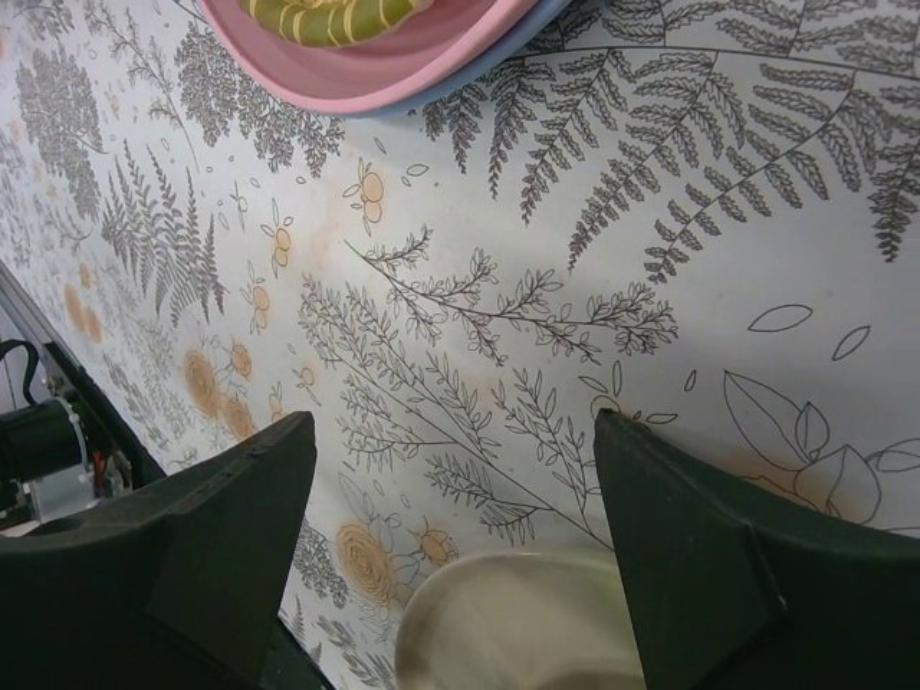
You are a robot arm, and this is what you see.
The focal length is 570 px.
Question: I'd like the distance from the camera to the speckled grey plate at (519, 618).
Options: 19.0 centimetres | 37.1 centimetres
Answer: 19.0 centimetres

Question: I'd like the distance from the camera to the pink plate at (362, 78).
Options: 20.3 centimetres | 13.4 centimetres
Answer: 13.4 centimetres

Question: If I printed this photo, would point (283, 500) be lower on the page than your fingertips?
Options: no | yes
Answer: yes

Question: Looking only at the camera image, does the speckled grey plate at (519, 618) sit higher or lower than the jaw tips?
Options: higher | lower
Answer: lower

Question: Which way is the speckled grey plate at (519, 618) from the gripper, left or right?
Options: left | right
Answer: right

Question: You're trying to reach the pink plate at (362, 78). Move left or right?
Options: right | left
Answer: left

